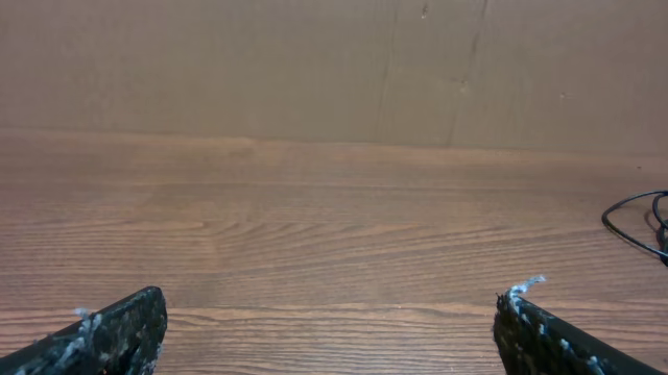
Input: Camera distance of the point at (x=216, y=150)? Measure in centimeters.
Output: Its depth is about 55 centimeters.
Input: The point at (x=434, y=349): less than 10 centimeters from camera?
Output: nope
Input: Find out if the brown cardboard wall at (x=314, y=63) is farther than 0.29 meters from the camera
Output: yep
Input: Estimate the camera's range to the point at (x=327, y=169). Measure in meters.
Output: It's roughly 0.53 meters from the lens.
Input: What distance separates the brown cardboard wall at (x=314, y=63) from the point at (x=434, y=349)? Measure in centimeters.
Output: It comes to 45 centimeters.
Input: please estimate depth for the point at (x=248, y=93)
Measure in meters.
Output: Close to 0.57 meters.
